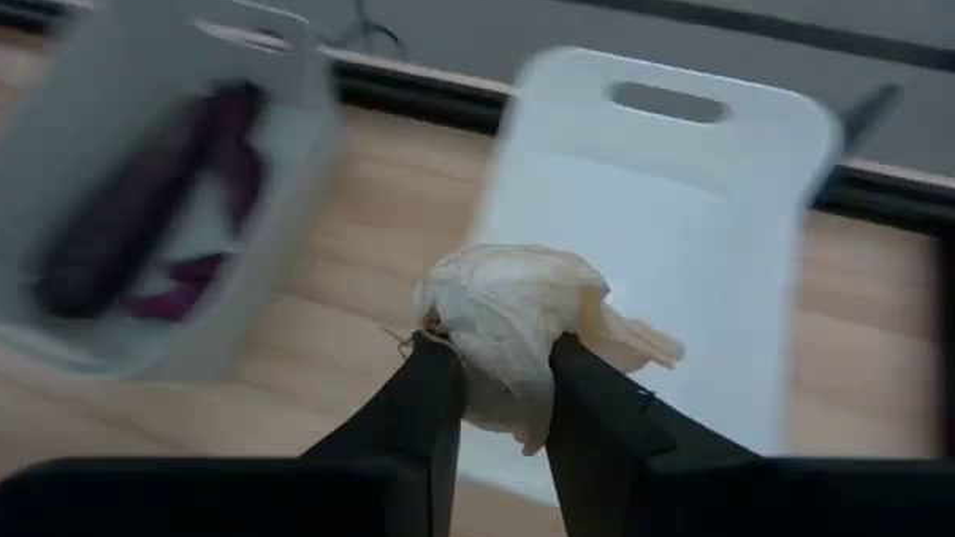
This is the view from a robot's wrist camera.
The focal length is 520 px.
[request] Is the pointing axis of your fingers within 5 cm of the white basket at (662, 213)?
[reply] No.
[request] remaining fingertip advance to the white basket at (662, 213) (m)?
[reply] ~0.187 m.
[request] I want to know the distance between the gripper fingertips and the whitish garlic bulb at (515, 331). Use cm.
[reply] ~1.7 cm.
